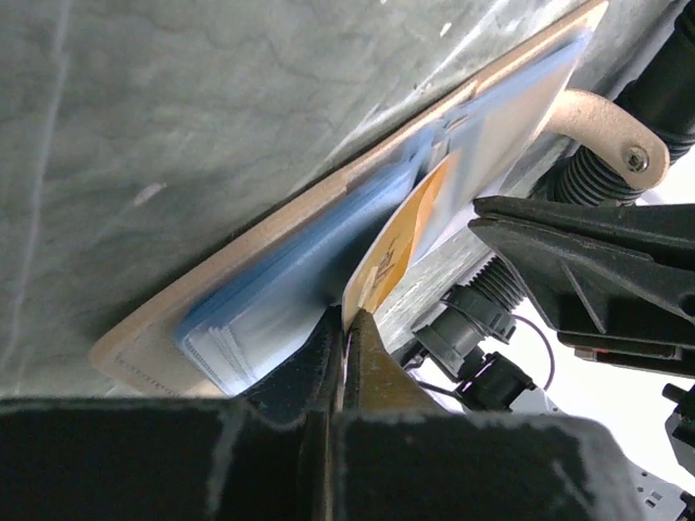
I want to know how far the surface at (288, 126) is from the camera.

79 mm.

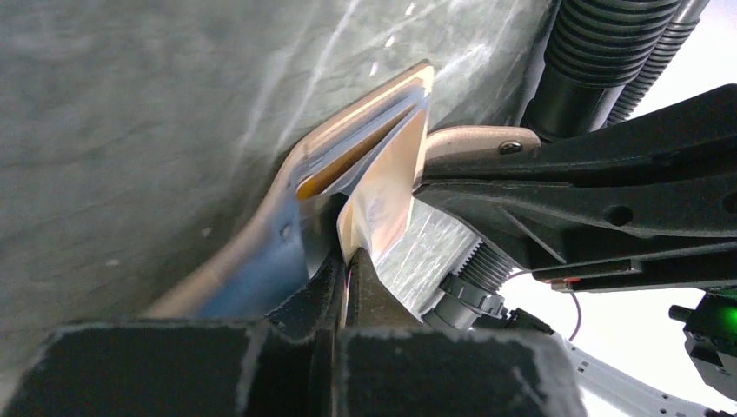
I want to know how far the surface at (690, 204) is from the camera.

128 mm.

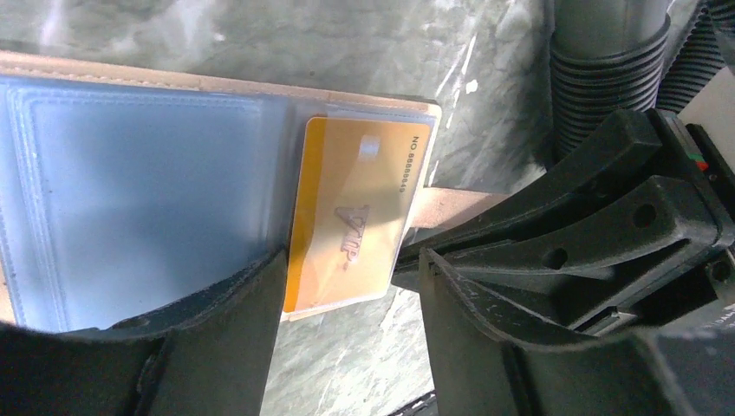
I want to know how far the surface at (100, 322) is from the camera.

119 mm.

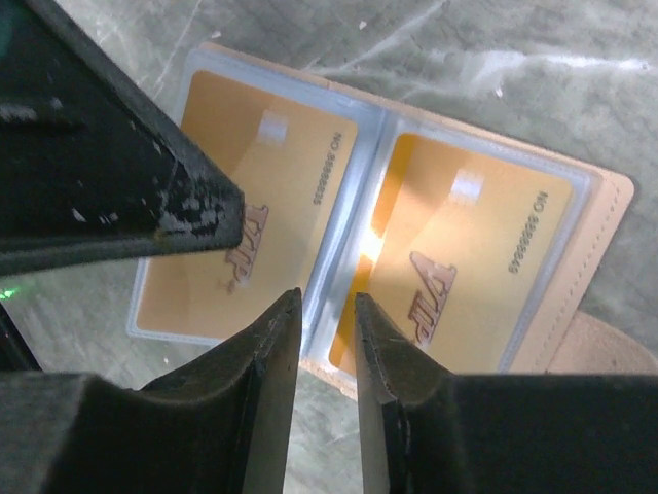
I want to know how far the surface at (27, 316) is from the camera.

252 mm.

